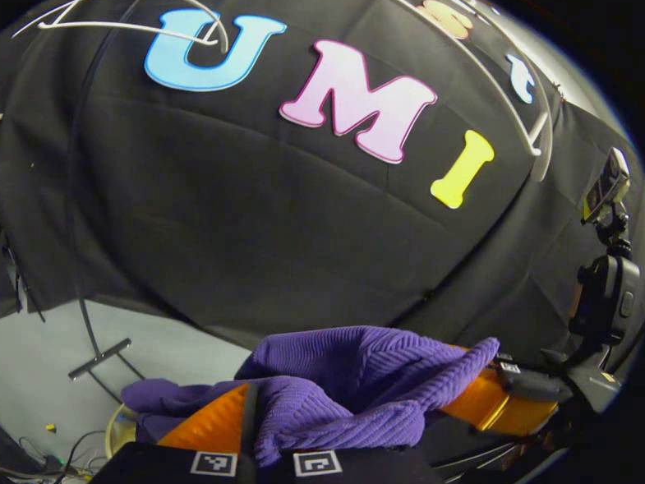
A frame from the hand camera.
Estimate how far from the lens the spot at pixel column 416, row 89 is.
553 mm
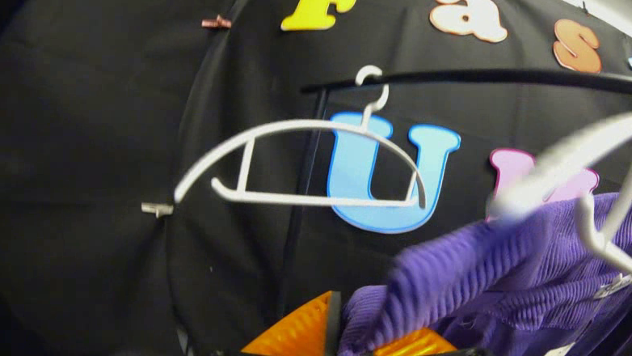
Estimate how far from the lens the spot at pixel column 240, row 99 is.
705 mm
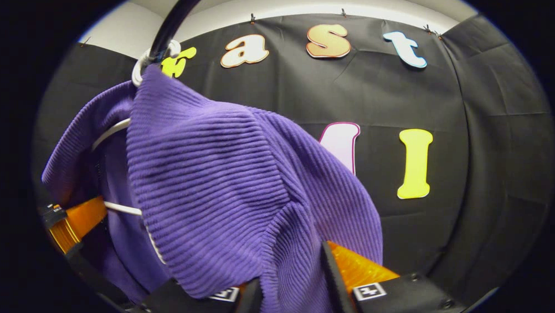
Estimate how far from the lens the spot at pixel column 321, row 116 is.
572 mm
